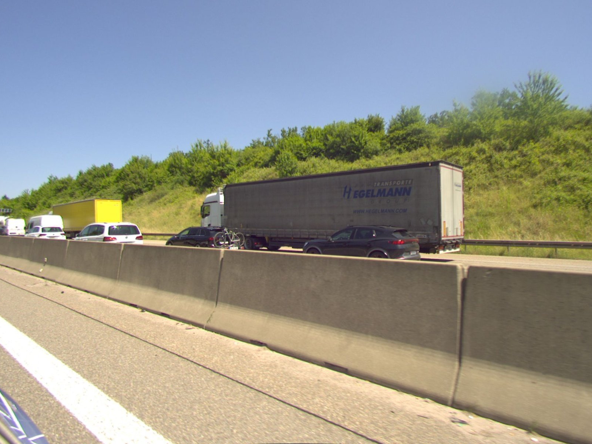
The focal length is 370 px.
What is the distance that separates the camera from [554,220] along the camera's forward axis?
2091 centimetres

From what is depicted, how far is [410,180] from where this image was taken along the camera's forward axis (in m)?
14.7

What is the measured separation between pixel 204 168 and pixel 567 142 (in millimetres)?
49427

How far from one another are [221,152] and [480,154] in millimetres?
38711

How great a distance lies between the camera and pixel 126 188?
7130 centimetres

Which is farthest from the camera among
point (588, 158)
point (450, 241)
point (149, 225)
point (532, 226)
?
point (149, 225)

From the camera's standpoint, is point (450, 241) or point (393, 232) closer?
point (393, 232)

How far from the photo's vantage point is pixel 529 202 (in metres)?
23.3

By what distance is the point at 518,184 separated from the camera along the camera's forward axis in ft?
84.9

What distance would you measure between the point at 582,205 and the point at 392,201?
46.1 ft

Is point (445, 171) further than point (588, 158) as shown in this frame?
No

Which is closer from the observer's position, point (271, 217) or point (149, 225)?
point (271, 217)

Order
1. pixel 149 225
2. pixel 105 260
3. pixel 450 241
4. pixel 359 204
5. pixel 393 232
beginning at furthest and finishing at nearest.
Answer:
pixel 149 225 → pixel 359 204 → pixel 450 241 → pixel 393 232 → pixel 105 260

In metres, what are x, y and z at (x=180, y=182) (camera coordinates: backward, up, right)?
(-65.05, 6.74, -20.40)

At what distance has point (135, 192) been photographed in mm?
71665

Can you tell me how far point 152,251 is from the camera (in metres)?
6.96

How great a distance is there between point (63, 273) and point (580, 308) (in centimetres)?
1115

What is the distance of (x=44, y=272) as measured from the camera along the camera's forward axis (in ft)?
35.8

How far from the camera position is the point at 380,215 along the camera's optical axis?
15547 millimetres

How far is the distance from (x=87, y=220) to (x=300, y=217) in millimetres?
28807

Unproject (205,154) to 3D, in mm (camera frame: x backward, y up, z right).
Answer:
(-67626, 11987, -16490)

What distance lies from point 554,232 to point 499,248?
3990 mm

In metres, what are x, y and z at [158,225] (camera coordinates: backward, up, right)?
(-50.49, -0.44, -18.67)
